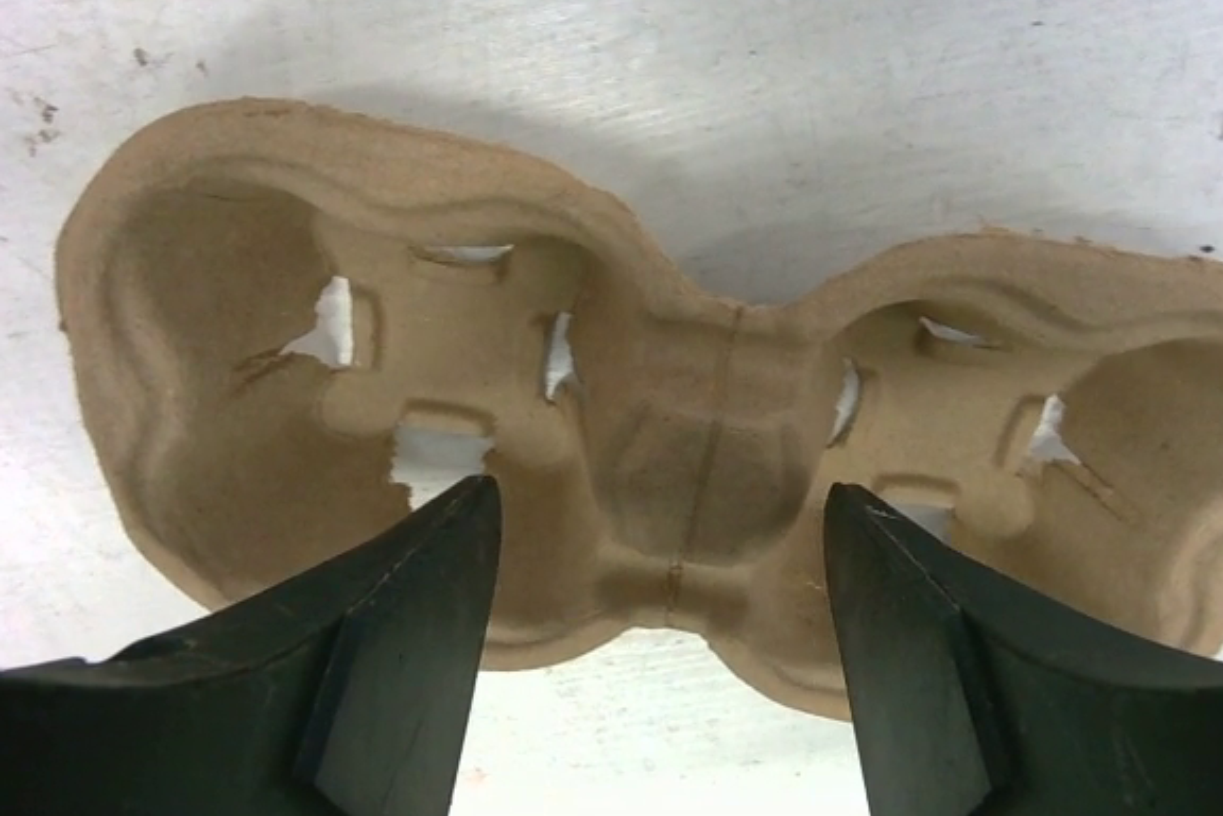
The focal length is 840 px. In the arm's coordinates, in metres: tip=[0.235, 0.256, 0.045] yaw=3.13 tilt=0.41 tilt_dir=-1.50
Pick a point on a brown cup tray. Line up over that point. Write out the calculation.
Brown cup tray: at (255, 313)
Where the gripper would land: (658, 499)
Offset right in the picture ≈ -0.076 m
Offset up in the picture ≈ 0.028 m
Picture right, in the arm's axes = (cos(yaw), sin(yaw)) = (cos(3.13), sin(3.13)) = (-1.000, 0.012)
Picture up, in the arm's axes = (-sin(yaw), cos(yaw)) = (-0.012, -1.000)
Move = offset right × picture right + offset up × picture up = -0.076 × (-1.000, 0.012) + 0.028 × (-0.012, -1.000) = (0.076, -0.029) m
Goal = tip + move = (0.235, 0.256) + (0.076, -0.029) = (0.311, 0.227) m
Length of the move = √(0.076² + (-0.029)²) = 0.081 m
Lined up already (within 0.02 m)? 0.081 ≥ 0.02, so no
